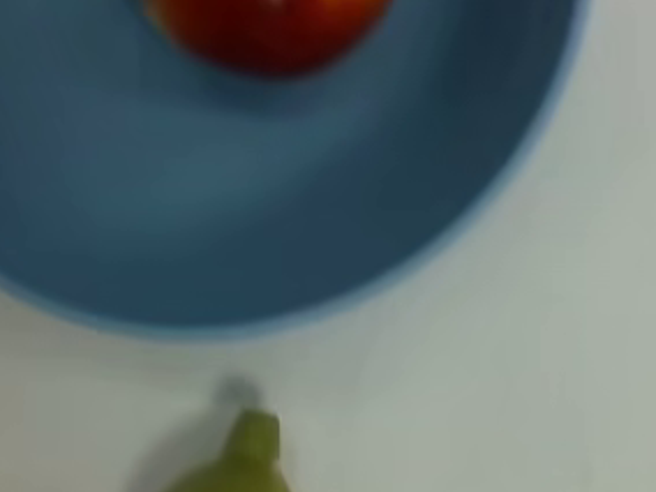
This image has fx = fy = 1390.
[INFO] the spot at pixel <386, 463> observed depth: 0.428 metres
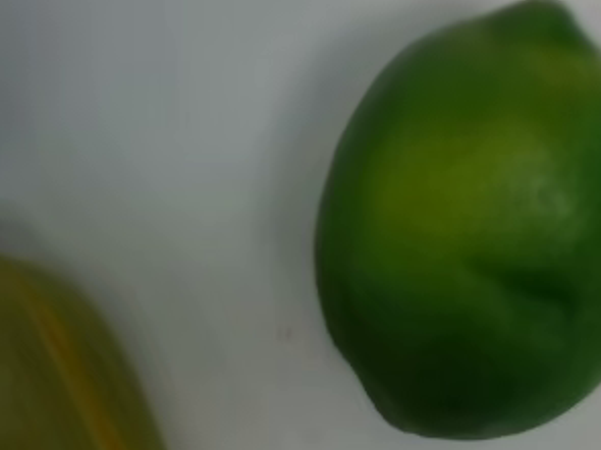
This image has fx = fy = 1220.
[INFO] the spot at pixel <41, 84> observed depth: 0.301 metres
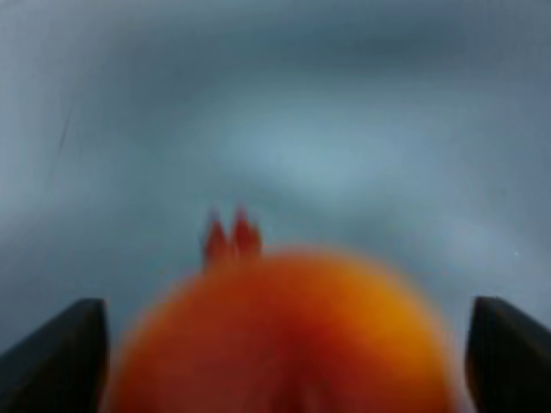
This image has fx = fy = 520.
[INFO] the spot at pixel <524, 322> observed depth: 0.108 metres
